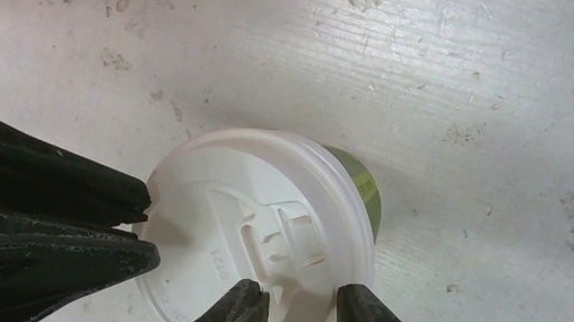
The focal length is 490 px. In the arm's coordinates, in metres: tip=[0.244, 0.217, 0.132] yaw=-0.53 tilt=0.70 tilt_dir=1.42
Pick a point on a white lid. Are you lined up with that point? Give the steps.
White lid: at (258, 211)
Spot straight below the gripper: (303, 284)
Error right in the image ≈ -0.015 m
Error up in the image ≈ 0.021 m
Image right, in the arm's axes = (cos(yaw), sin(yaw)) = (cos(-0.53), sin(-0.53)) = (0.863, -0.506)
Image up, in the arm's axes = (-sin(yaw), cos(yaw)) = (0.506, 0.863)
Move = error right × image right + error up × image up = -0.015 × (0.863, -0.506) + 0.021 × (0.506, 0.863) = (-0.002, 0.026) m
Goal = tip + move = (0.244, 0.217) + (-0.002, 0.026) = (0.242, 0.243) m
Distance to move = √((-0.002)² + 0.026²) = 0.026 m
Lined up (within 0.02 m)? 0.026 ≥ 0.02, so no
